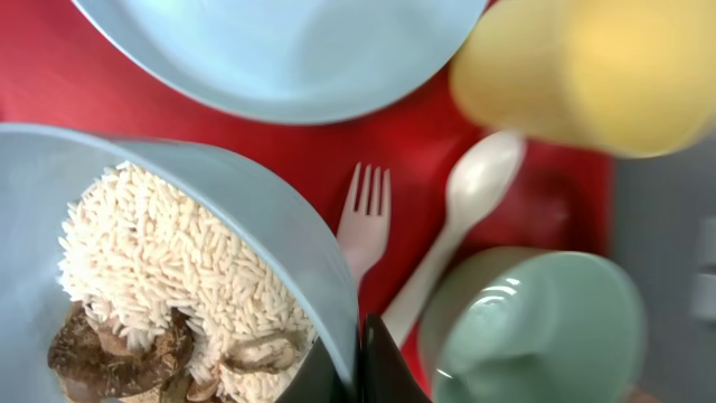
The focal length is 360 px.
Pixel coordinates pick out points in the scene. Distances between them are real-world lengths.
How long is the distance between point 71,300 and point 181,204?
4.8 cm

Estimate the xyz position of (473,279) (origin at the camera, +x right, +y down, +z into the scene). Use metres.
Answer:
(0.056, 0.037, 0.176)

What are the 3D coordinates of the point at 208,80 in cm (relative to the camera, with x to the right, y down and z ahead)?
(-6.1, -5.0, 14.6)

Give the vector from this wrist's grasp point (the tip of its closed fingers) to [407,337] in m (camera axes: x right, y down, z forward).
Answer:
(0.029, 0.042, 0.108)

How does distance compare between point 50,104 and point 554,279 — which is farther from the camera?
point 554,279

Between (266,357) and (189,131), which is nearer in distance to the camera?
(266,357)

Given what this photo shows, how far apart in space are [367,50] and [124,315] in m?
0.140

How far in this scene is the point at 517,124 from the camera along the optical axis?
0.145 m

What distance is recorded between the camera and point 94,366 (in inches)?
4.20

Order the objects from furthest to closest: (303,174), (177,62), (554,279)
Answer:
(554,279) > (303,174) > (177,62)

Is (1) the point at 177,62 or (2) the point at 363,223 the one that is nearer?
(1) the point at 177,62

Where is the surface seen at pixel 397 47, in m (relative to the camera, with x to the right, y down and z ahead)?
(0.018, -0.072, 0.167)

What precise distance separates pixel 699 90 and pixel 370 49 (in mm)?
120

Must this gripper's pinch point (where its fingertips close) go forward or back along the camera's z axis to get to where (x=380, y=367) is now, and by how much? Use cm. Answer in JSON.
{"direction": "back", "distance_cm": 3.1}

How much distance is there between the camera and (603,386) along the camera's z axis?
19.7 centimetres

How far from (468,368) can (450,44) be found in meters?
0.182

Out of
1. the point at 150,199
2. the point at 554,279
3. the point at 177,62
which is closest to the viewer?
the point at 150,199

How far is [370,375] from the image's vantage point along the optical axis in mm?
62

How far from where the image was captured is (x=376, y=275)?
0.631 feet

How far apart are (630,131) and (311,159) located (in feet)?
0.402

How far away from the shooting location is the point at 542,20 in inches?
4.02

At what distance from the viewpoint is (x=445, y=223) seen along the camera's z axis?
18.8 centimetres

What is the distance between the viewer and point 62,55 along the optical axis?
141 mm

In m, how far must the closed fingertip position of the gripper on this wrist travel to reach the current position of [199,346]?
0.052

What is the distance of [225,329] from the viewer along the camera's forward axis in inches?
4.32

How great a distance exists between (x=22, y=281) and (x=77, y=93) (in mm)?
81

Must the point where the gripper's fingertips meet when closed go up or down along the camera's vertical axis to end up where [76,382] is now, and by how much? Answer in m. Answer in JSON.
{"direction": "down", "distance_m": 0.019}
